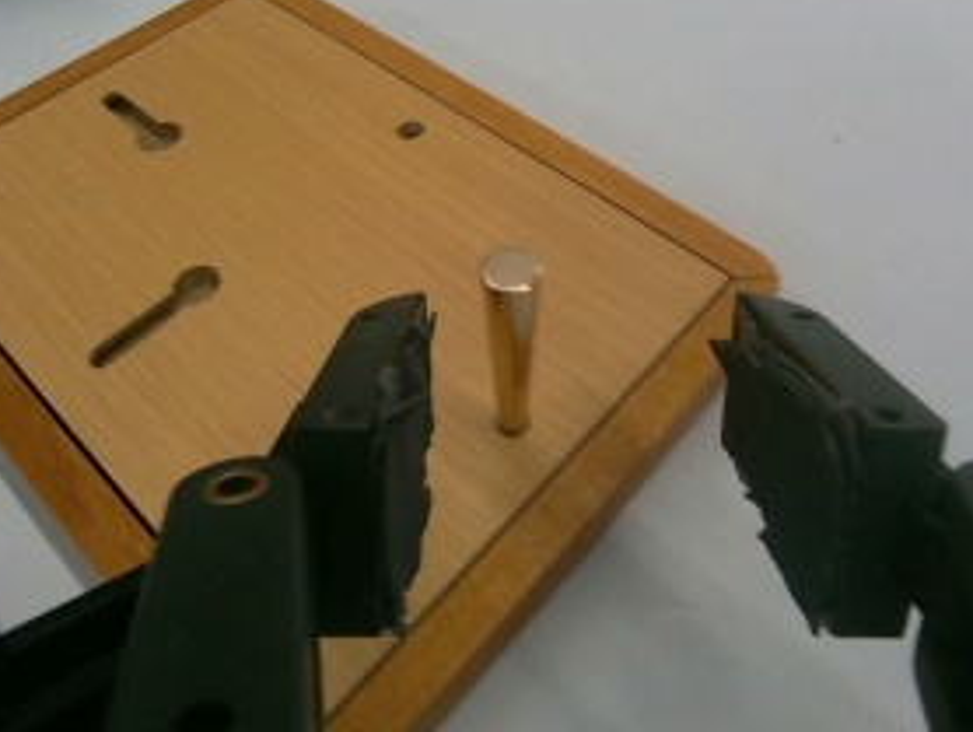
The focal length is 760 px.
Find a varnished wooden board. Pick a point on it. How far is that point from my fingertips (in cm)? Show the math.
Where the fingertips would meet: at (577, 355), depth ≈ 11.2 cm
Varnished wooden board: at (29, 225), depth ≈ 17.5 cm
Forward = object depth - fingertip depth = 17.5 - 11.2 = 6.3 cm
Right of the fingertips ≈ -12.2 cm
Down from the fingertips ≈ -2.6 cm
Total distance = √(forward² + right² + down²) = √(6.3² + (-12.2)² + (-2.6)²) = 14.0 cm
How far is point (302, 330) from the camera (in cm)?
15.7
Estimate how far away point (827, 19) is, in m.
0.23
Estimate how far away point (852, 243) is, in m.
0.18
